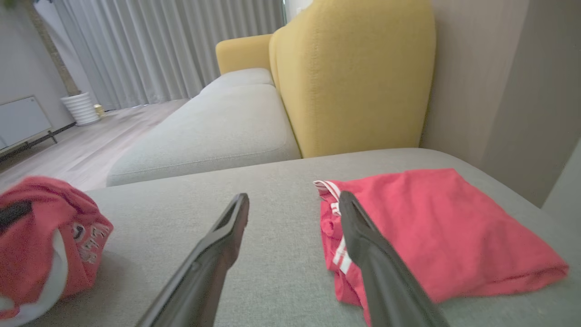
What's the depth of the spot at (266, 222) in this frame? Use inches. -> Close to 11.5 inches.
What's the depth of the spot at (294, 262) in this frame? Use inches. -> Close to 9.4 inches.
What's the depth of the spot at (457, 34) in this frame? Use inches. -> Close to 17.4 inches.
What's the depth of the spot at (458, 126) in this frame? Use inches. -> Close to 19.2 inches.
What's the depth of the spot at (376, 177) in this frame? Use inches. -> Close to 11.9 inches.
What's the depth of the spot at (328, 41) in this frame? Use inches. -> Close to 18.0 inches.
